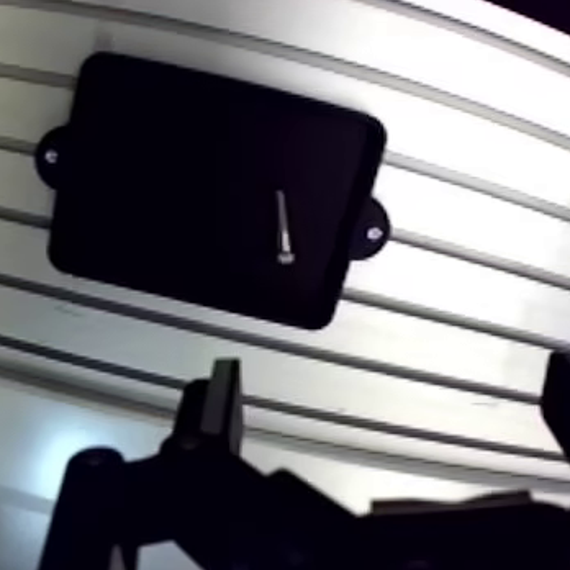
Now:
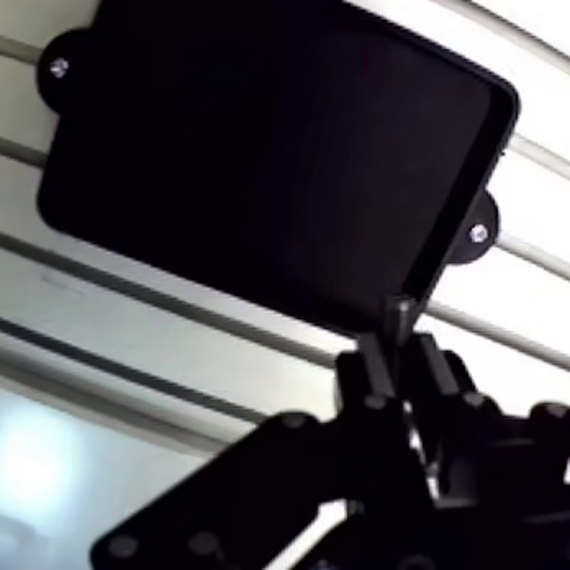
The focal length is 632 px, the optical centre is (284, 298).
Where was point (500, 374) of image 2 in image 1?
[426, 341]
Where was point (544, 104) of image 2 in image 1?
[414, 126]
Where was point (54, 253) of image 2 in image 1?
[66, 289]
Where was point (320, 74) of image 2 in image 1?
[236, 136]
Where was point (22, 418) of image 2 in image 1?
[59, 419]
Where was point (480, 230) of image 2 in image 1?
[375, 230]
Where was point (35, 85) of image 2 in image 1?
[35, 170]
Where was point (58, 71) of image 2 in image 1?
[50, 158]
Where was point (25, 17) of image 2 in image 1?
[23, 122]
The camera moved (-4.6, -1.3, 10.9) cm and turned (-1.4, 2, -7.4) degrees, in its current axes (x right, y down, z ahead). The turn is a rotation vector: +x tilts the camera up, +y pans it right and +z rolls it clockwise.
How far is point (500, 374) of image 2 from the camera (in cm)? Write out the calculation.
In image 1: (426, 341)
Lens distortion: too large to triangulate
Depth ≈ 35.1 cm
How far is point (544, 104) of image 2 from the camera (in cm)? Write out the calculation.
In image 1: (414, 126)
Lens distortion: too large to triangulate
Depth ≈ 28.9 cm
